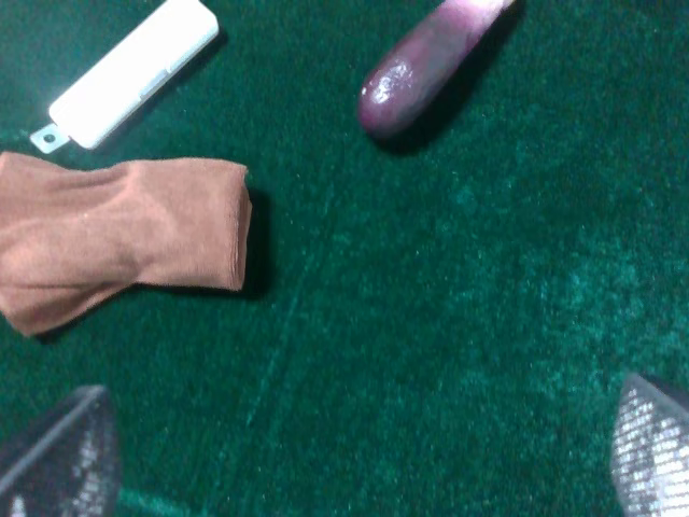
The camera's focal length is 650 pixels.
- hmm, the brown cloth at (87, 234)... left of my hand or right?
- left
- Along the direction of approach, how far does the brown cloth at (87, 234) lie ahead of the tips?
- 27.6 cm
